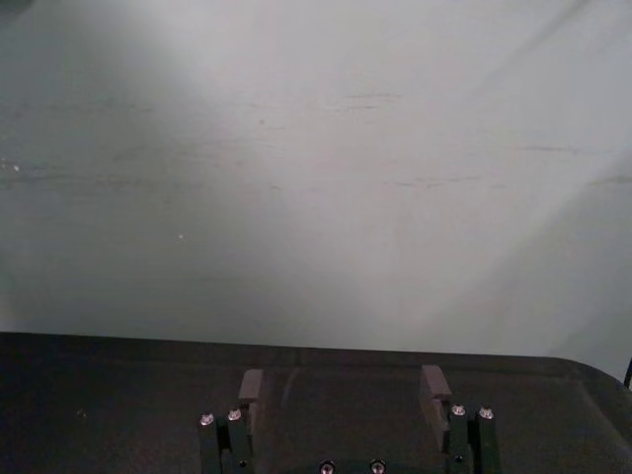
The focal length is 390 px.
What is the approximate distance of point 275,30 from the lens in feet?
2.04

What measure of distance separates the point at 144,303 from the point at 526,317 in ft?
2.49

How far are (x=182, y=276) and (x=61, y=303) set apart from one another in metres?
0.30

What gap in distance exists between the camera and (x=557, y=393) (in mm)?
366

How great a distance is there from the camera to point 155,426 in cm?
34.6

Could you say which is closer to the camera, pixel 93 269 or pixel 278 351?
pixel 278 351

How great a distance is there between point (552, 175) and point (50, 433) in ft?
2.45

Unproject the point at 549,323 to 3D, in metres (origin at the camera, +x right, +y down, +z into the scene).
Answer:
(0.439, 0.161, 0.724)

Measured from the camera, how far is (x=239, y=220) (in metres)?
0.73

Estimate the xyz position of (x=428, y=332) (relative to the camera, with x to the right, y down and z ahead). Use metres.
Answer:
(0.220, 0.184, 0.756)

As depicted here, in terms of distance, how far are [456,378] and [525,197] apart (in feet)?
1.32

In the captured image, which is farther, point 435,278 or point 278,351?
point 435,278

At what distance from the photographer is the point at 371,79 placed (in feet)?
2.06

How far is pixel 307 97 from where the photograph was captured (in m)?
0.65

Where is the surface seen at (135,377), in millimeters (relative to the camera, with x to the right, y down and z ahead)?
(-188, 147, 404)

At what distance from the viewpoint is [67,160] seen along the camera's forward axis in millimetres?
733

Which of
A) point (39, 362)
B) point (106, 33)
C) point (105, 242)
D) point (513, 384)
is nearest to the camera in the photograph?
point (513, 384)

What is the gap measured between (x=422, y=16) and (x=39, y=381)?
2.266ft

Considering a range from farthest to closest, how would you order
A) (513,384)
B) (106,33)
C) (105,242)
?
(105,242), (106,33), (513,384)

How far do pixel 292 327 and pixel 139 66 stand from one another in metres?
0.56

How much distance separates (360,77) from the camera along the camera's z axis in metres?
0.63

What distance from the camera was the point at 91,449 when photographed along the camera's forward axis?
1.069ft
